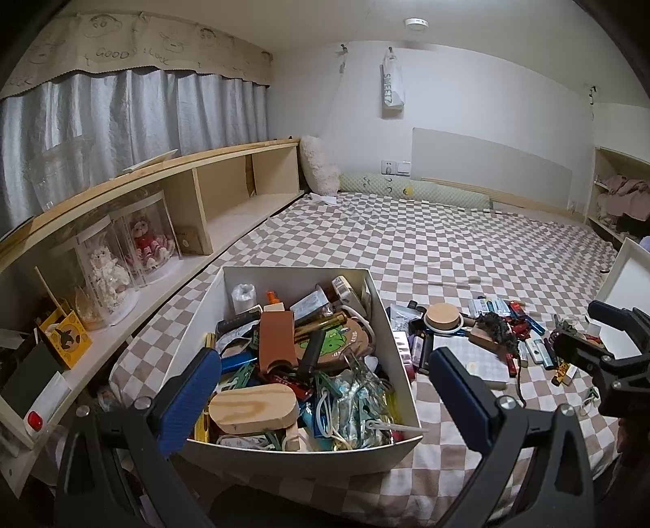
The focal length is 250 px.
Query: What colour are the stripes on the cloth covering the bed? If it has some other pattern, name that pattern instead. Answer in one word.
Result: Checkered
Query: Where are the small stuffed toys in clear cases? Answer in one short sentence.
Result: They are on the wooden shelf on the left, below the curtained window.
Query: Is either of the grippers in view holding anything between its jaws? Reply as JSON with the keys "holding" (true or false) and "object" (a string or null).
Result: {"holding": false, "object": null}
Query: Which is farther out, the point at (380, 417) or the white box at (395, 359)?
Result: the white box at (395, 359)
